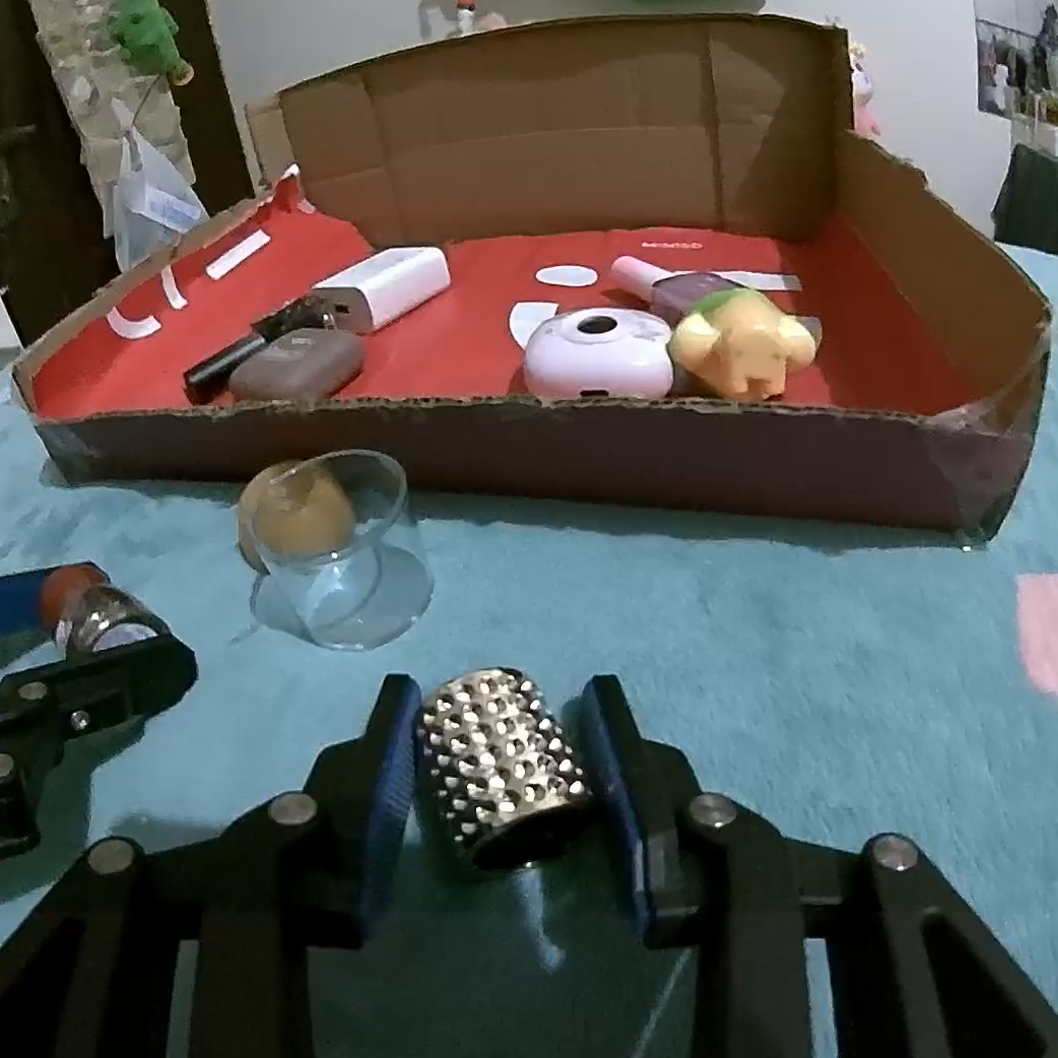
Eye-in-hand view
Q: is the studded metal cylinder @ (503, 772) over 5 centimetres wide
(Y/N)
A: N
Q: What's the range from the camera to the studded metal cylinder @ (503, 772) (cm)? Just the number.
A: 9.2
